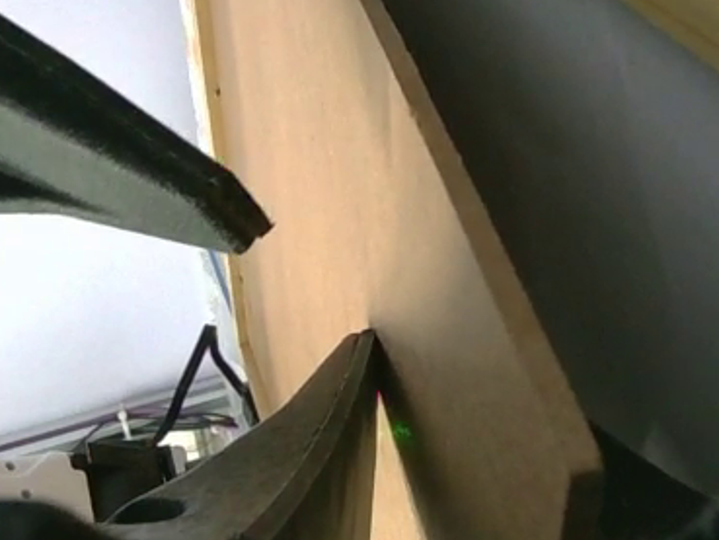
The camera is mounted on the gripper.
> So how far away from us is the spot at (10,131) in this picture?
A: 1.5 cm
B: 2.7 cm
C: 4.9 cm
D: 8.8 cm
D
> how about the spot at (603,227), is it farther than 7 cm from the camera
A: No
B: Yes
B
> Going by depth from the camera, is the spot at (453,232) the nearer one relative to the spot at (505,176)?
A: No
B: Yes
B
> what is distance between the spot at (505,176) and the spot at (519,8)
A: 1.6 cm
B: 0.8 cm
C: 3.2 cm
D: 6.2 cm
C
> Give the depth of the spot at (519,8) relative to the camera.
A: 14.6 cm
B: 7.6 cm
A
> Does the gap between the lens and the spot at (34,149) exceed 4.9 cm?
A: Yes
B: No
A
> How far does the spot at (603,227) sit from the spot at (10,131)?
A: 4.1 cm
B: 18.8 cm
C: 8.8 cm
C
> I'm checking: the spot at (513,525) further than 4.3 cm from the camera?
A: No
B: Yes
B
